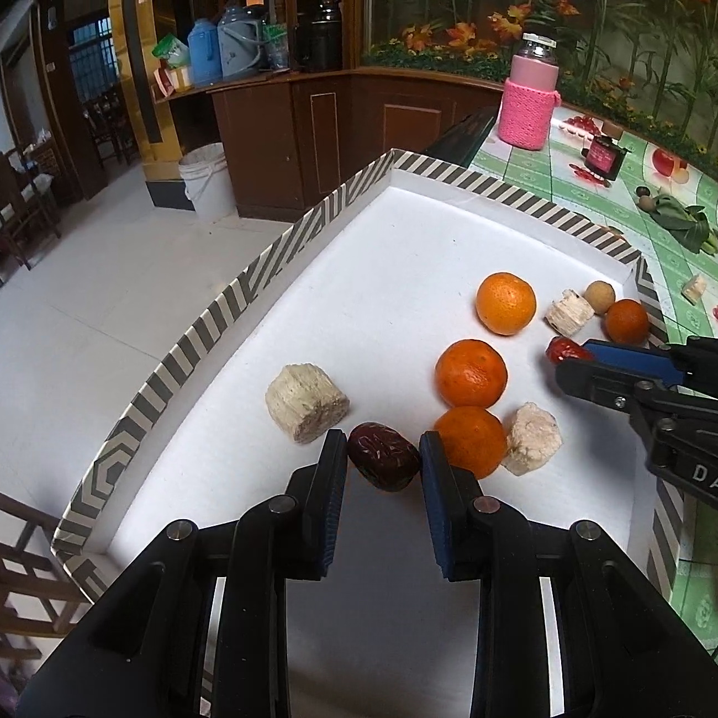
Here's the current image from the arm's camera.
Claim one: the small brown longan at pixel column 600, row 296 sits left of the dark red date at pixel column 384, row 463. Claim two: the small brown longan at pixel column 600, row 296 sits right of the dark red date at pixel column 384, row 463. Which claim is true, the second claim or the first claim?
the second claim
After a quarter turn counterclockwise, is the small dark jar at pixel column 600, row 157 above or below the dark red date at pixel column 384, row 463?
above
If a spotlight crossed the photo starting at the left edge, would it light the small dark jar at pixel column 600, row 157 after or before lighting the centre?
after
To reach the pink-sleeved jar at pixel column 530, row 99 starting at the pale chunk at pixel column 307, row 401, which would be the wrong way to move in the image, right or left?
left
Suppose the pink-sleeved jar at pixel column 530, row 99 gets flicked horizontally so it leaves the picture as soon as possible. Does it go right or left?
right
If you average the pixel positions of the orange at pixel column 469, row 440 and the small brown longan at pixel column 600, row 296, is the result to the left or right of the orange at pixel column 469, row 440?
right
